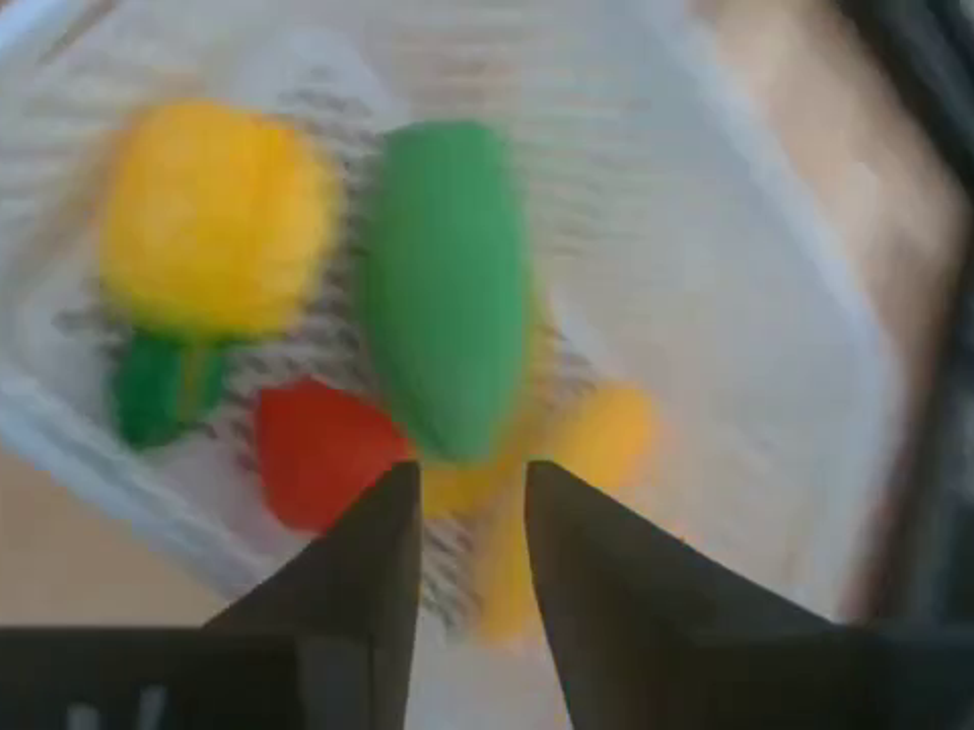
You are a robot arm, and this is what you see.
is the green stem thinner than 0.5 inches across
Answer in JSON. -> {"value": false}
How far does the camera sit from the green stem in inches? Round it. Answer in JSON. -> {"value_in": 6}
